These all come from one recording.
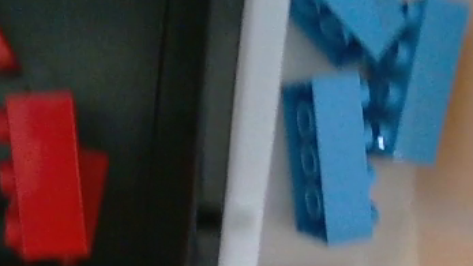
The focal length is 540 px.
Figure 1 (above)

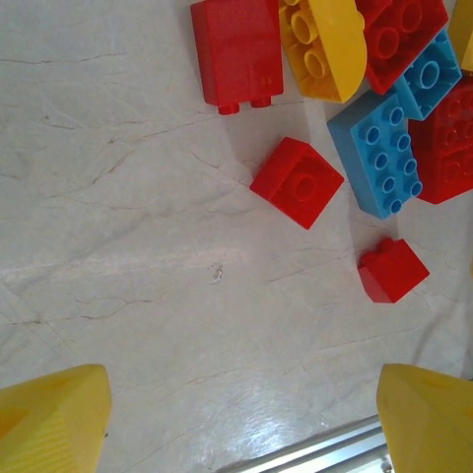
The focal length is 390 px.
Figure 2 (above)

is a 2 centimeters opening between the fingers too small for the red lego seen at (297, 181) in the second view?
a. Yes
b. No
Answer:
a.
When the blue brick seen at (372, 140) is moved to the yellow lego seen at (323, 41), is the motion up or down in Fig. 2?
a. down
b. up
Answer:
b.
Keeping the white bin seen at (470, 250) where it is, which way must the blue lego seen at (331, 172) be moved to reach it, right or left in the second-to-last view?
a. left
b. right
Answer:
b.
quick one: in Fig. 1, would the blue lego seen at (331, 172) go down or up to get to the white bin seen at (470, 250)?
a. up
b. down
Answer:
b.
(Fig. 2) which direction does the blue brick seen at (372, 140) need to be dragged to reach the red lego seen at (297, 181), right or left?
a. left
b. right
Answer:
a.
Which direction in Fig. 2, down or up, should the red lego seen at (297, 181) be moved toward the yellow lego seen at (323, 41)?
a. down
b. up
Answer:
b.
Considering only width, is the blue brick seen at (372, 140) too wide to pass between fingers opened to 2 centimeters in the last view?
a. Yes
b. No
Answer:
a.
